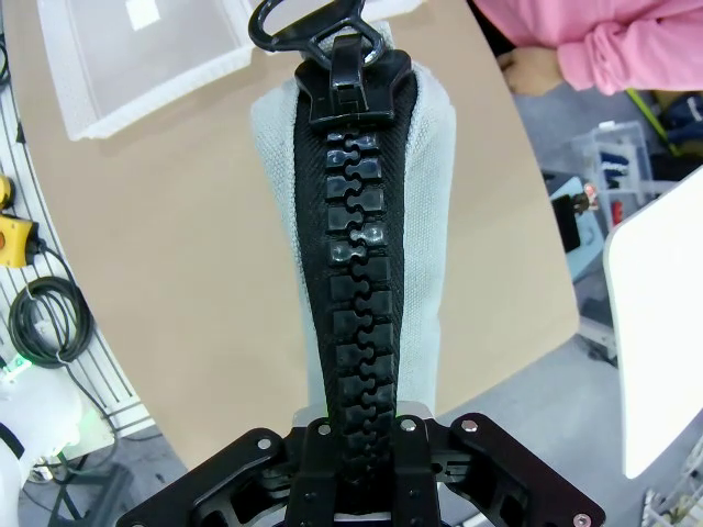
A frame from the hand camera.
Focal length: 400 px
- Say whether point (x=40, y=54) is located less than 70 cm from the camera that shot this.
- Yes
- Quick check: how far is point (x=36, y=333) from point (x=264, y=90) in centimetres? Tell me briefly.
- Just about 52 cm.
- Tell me which of point (x=651, y=344) and point (x=36, y=333) sits nearer to the lens. Tell me briefly.
- Should be point (x=36, y=333).
